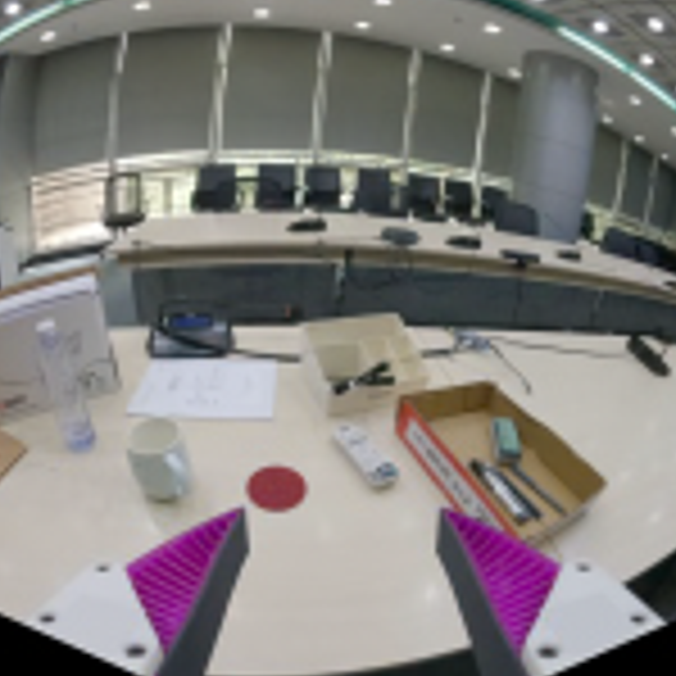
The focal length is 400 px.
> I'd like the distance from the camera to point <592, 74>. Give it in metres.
Roughly 3.108 metres
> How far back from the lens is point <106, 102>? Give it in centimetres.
Roughly 366.6 centimetres
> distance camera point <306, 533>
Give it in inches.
Roughly 19.3 inches
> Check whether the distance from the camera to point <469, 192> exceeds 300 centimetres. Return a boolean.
True
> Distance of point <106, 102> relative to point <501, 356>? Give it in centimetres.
Roughly 530.9 centimetres
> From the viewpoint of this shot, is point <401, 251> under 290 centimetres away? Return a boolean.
True
